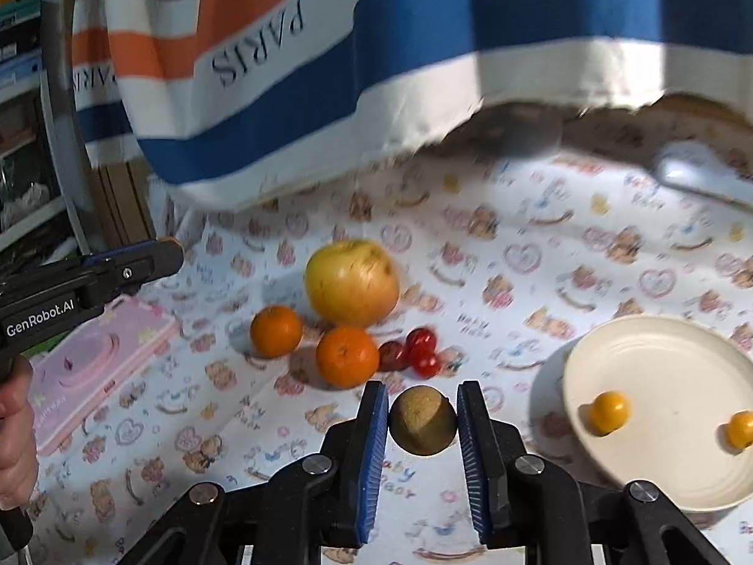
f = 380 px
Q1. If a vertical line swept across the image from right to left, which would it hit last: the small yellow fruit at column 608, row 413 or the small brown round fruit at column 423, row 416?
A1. the small brown round fruit

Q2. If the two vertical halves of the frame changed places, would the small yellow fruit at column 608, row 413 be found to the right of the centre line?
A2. no

